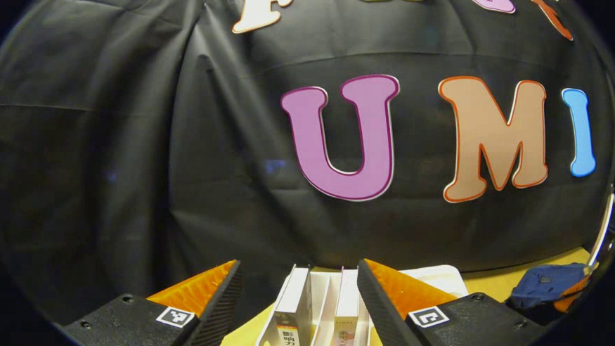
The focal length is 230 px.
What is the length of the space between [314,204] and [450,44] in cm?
56.1

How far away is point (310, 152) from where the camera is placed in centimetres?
54.1

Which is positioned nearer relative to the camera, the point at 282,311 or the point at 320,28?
the point at 282,311

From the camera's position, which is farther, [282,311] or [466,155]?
[466,155]

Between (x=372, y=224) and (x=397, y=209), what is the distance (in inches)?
3.00

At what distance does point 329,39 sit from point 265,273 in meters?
0.777

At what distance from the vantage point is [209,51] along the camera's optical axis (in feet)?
1.909

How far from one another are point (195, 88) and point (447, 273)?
2.625 feet

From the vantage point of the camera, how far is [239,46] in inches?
23.01

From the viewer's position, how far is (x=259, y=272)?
0.613 meters

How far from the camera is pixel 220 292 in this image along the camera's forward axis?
3.94 inches

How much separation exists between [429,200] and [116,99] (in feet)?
2.665

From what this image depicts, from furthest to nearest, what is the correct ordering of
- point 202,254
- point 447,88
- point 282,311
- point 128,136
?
point 202,254, point 128,136, point 447,88, point 282,311

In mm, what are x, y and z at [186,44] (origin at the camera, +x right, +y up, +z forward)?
(-410, 488, 564)

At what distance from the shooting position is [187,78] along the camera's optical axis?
0.549 metres

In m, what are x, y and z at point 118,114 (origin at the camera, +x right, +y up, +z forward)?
(-0.485, 0.162, 0.407)

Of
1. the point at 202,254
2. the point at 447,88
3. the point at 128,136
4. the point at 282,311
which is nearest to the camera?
the point at 282,311

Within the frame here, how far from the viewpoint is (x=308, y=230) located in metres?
0.602

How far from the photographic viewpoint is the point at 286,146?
0.576m

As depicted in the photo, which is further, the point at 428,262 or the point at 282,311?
the point at 428,262

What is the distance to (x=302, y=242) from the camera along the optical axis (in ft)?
2.095

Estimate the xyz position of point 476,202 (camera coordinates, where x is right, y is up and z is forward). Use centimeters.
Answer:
(37.7, -8.0, 39.7)

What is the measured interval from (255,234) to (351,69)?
55.7cm
